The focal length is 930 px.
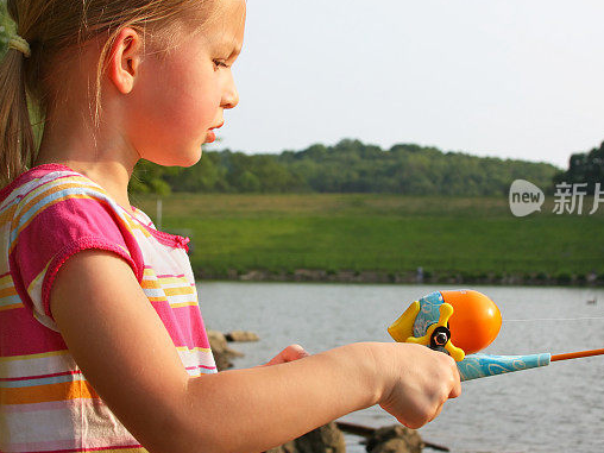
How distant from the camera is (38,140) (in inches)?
51.9

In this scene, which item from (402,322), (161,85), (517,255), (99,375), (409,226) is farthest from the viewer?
(409,226)

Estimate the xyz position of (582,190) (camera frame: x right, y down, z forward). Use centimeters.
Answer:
(1384, -177, 4591)

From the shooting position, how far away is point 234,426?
983mm

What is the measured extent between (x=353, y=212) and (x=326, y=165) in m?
4.85

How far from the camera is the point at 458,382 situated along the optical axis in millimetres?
1137

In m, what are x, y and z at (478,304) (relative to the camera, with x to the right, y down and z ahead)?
(0.28, 0.12, 1.47)

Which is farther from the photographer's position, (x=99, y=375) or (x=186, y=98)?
(x=186, y=98)

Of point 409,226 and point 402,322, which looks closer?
point 402,322

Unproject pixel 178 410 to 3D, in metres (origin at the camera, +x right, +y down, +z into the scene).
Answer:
(-0.13, 0.19, 0.97)

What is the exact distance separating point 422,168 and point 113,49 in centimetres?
6525

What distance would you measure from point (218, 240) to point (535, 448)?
58.3 metres

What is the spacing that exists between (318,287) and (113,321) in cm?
5386

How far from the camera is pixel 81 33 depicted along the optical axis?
3.89ft

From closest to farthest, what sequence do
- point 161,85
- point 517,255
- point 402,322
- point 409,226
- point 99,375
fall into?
point 99,375, point 161,85, point 402,322, point 517,255, point 409,226

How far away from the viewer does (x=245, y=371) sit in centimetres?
102

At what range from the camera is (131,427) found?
39.0 inches

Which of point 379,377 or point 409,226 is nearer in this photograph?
point 379,377

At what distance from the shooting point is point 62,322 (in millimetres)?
990

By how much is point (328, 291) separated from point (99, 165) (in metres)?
48.5

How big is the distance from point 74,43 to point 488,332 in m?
0.77

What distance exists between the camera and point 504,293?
42568 mm

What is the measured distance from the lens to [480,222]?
68.2 m
